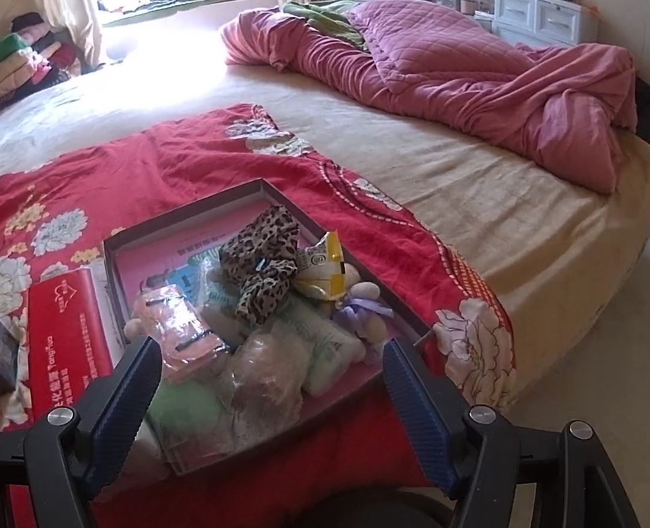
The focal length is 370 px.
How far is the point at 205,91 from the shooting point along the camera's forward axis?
884mm

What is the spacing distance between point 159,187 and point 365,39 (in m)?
0.761

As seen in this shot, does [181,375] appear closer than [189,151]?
Yes

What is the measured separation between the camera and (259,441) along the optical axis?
0.225 metres

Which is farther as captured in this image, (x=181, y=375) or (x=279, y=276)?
(x=279, y=276)

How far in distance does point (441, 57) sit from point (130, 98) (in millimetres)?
891

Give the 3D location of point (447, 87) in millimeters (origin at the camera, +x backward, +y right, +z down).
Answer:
(-647, 258, -346)

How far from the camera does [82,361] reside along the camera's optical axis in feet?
0.678

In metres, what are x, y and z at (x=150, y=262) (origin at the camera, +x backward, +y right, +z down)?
(-0.390, -0.202, 0.000)

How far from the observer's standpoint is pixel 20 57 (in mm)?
1141

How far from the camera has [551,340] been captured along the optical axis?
379mm

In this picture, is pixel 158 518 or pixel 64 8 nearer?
pixel 158 518

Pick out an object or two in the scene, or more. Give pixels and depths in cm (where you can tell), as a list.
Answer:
- rumpled pink quilt (460, 82): 65.8 cm
- dark cube box (4, 357): 26.8 cm
- leopard-print cloth (262, 263): 29.3 cm
- red tissue pack (67, 337): 22.0 cm
- floor (638, 343)
- pink pouch (182, 331): 24.5 cm

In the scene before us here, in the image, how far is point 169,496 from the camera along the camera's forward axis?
0.713 ft

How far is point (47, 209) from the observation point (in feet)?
1.622

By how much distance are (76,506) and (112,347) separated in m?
0.221

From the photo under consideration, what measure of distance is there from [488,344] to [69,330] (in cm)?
36.3

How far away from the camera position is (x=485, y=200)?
0.486 m
